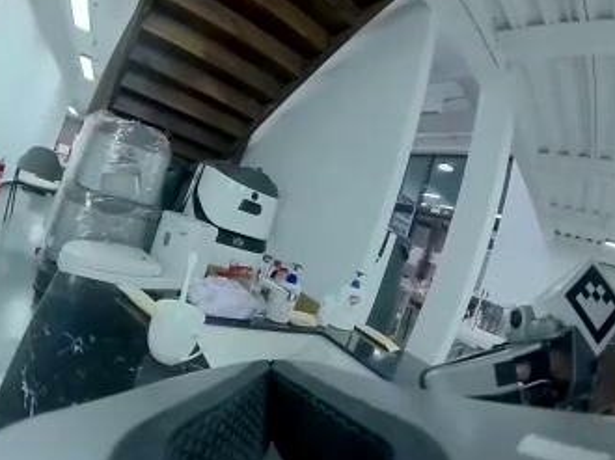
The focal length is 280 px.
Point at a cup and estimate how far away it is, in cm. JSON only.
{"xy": [176, 321], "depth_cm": 38.5}
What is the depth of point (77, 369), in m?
0.29
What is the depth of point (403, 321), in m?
2.22
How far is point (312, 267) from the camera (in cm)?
162.6
